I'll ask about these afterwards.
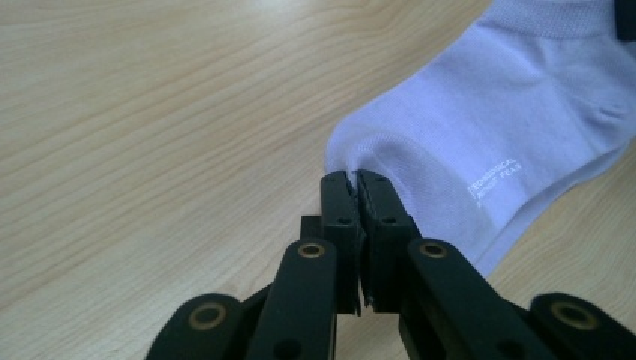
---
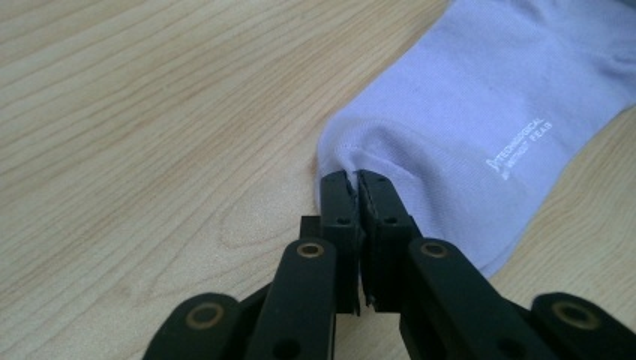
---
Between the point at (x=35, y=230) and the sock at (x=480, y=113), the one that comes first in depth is the point at (x=35, y=230).
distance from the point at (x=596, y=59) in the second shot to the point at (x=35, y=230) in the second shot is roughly 242 millimetres
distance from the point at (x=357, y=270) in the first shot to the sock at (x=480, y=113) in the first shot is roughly 112 millimetres
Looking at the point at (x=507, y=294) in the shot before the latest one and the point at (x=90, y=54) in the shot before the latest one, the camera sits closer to the point at (x=507, y=294) in the shot before the latest one.
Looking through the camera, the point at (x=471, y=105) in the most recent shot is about 136 millimetres away.
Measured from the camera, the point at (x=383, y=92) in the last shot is 130 millimetres away.
